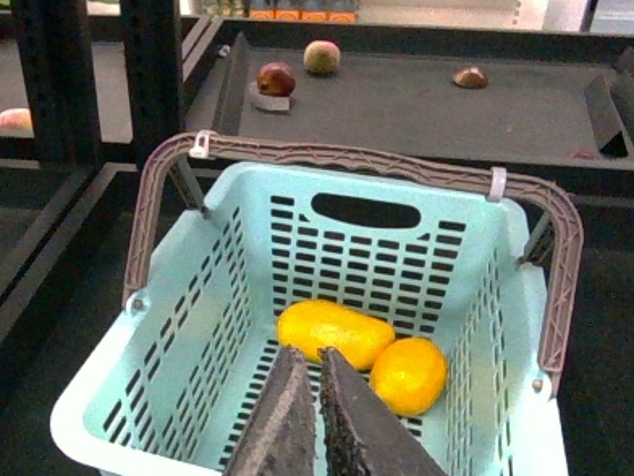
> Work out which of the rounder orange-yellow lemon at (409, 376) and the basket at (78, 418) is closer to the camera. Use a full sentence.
In the comparison between the rounder orange-yellow lemon at (409, 376) and the basket at (78, 418), the closer to the camera is the basket.
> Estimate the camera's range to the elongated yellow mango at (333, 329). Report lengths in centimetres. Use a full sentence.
The estimated depth of the elongated yellow mango at (333, 329) from the camera is 65 cm.
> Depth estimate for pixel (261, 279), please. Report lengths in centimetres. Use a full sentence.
Pixel (261, 279) is at a depth of 70 cm.
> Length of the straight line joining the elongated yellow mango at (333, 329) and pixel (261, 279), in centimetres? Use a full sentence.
The distance from the elongated yellow mango at (333, 329) to pixel (261, 279) is 10 cm.
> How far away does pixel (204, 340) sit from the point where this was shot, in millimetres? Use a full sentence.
Measured from the camera, pixel (204, 340) is 568 mm away.
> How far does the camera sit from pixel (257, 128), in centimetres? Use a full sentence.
Measured from the camera, pixel (257, 128) is 123 cm away.
